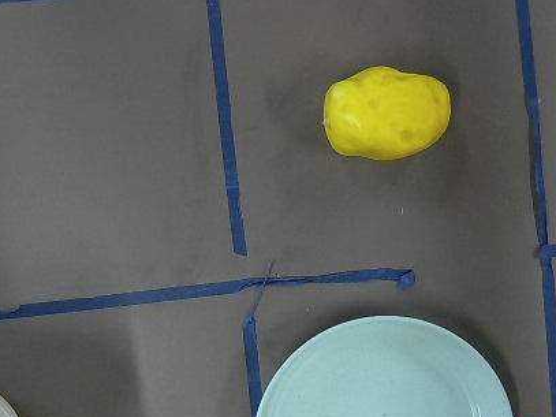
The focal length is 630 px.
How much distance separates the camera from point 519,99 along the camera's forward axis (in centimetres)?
50.8

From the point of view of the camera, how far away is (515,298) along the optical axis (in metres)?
0.509

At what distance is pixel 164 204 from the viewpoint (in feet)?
1.588

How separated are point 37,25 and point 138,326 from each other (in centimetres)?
24.2

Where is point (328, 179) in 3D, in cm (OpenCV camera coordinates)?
(3.9, -2.2, 49.5)

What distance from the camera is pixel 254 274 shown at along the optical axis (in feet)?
1.610

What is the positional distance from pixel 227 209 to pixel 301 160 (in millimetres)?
69

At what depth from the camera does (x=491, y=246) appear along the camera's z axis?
1.662 feet

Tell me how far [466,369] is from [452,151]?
16.9 centimetres

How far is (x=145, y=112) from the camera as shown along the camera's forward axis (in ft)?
1.582

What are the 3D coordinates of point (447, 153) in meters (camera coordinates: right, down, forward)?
(0.131, -0.042, 0.503)

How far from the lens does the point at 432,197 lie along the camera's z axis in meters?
0.502

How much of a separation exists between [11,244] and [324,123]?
0.254m

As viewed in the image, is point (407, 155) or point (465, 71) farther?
point (465, 71)

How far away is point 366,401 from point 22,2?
1.325 feet

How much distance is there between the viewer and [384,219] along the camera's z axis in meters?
0.499

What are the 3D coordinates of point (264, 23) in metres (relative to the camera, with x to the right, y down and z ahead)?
(-0.011, -0.141, 0.490)

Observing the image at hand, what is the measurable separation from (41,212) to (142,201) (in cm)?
7.8

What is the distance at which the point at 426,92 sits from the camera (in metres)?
0.451

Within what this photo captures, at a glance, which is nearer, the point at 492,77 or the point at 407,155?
the point at 407,155

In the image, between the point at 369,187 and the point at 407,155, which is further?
the point at 369,187
